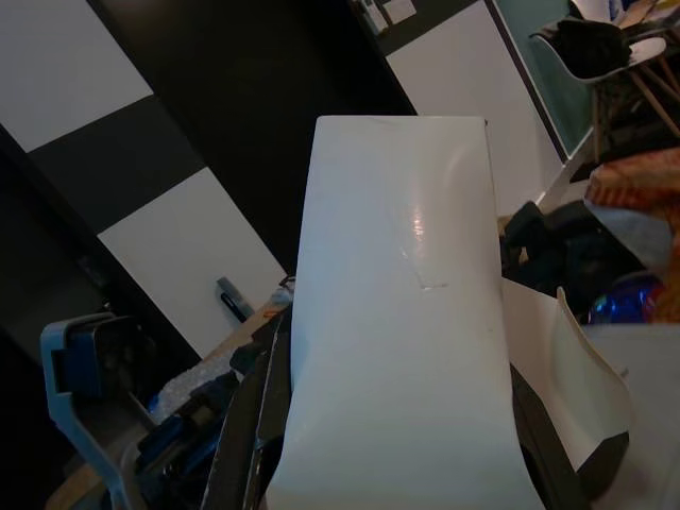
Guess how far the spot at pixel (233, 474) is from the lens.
The camera is 6.5 centimeters from the spot at pixel (233, 474).
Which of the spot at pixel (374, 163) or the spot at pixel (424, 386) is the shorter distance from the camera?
It's the spot at pixel (424, 386).
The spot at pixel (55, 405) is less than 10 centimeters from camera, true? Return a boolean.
False
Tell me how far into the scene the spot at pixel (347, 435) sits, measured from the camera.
The depth is 6.8 centimeters.
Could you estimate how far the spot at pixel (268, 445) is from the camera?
Estimated at 6.8 centimeters.
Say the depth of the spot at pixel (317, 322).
7.7 centimeters or so.
